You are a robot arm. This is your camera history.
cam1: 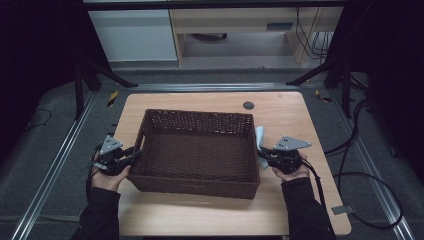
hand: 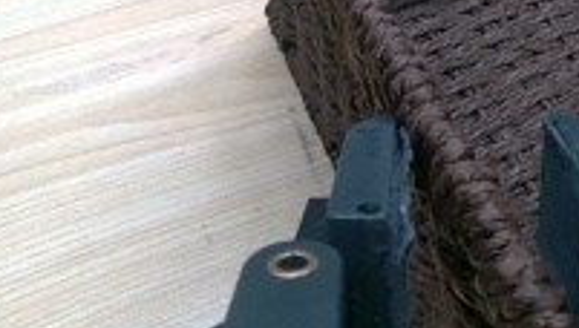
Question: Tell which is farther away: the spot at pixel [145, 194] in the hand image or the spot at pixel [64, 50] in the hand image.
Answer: The spot at pixel [64, 50] in the hand image.

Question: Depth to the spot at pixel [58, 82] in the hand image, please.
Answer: 28.4 centimeters.

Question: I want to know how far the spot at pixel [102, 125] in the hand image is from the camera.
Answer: 26.7 centimeters.

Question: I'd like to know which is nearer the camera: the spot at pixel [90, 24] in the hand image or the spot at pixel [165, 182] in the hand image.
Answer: The spot at pixel [165, 182] in the hand image.

